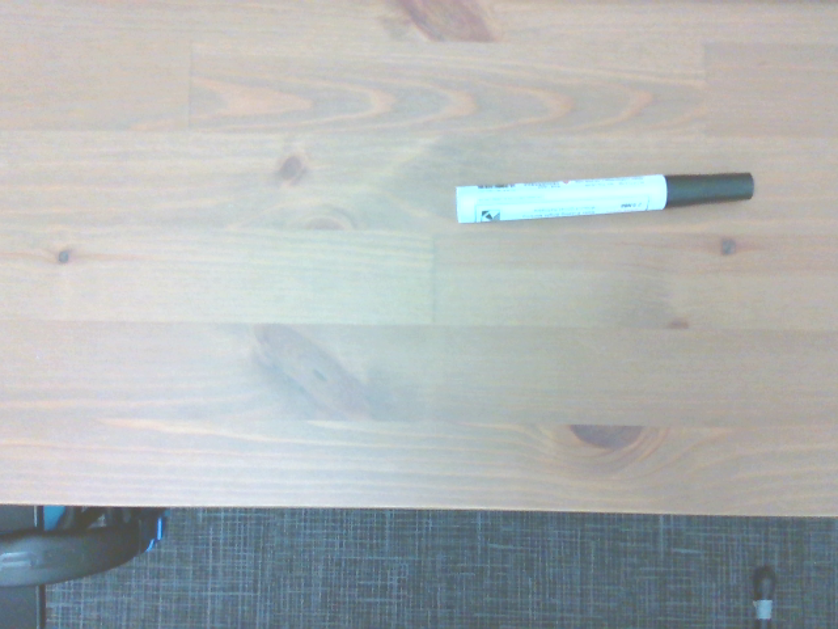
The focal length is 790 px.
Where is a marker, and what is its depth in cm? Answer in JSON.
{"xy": [481, 203], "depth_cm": 36.4}
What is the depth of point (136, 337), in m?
0.38
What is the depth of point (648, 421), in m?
0.37
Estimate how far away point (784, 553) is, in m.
1.09
